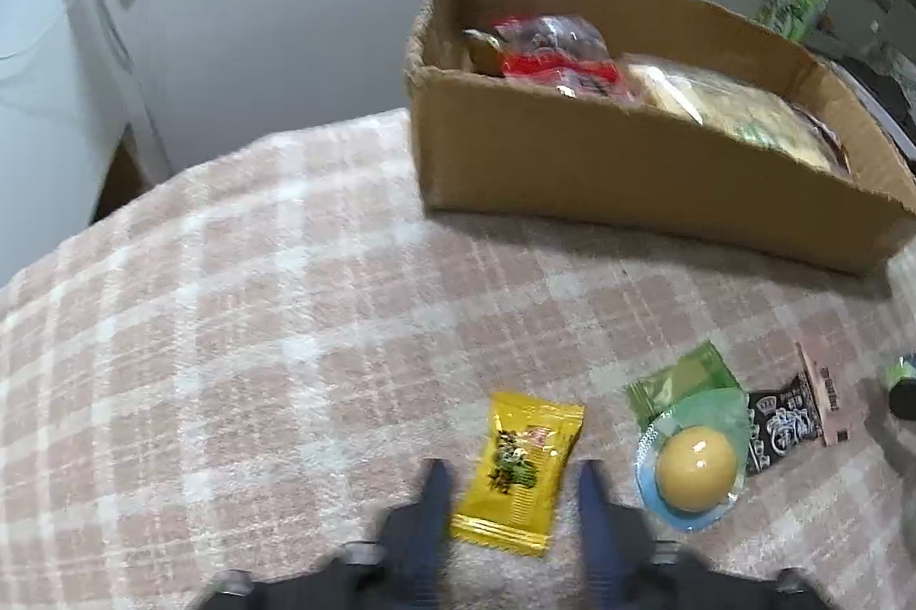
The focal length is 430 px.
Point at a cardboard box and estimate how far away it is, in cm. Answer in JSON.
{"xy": [492, 143], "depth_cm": 12.5}
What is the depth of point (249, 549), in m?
0.11
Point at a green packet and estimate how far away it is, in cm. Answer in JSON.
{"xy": [699, 371], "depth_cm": 14.6}
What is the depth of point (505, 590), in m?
0.11
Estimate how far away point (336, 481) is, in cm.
11.9
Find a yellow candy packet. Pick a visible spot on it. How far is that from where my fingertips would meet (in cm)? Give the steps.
Where the fingertips would meet: at (513, 474), depth: about 13.1 cm
Yellow candy packet: at (507, 504), depth: about 12.0 cm
Ahead = object depth - fingertip depth = 12.0 - 13.1 = -1.1 cm
Right of the fingertips: about -0.2 cm
Down from the fingertips: about 0.6 cm
Distance = sqrt(ahead^2 + right^2 + down^2) = sqrt((-1.1)^2 + (-0.2)^2 + 0.6^2) = 1.3 cm
